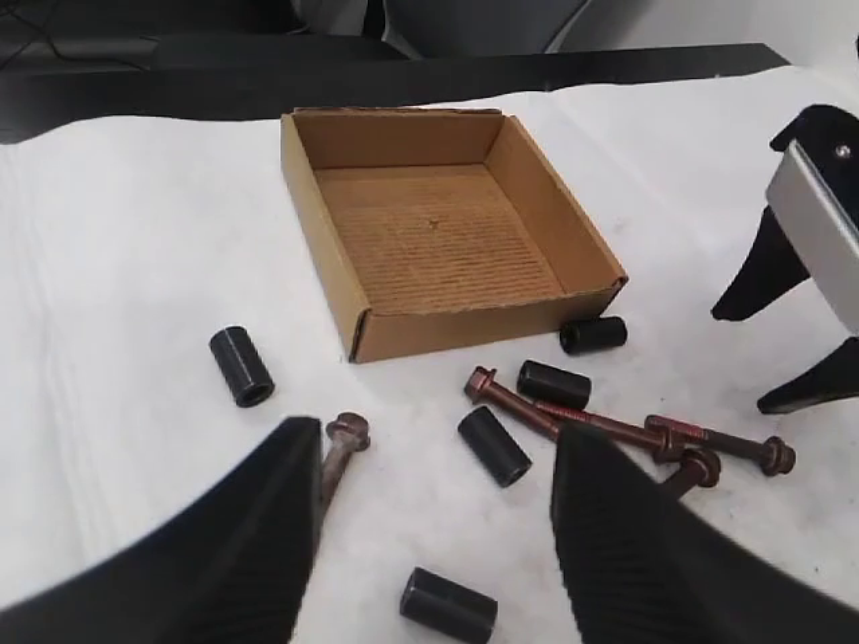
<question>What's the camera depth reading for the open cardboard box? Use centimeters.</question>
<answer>39.9 cm</answer>
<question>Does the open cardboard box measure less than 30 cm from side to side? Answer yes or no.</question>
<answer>yes</answer>
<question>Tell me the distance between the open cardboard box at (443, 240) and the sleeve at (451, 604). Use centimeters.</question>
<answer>21.3 cm</answer>
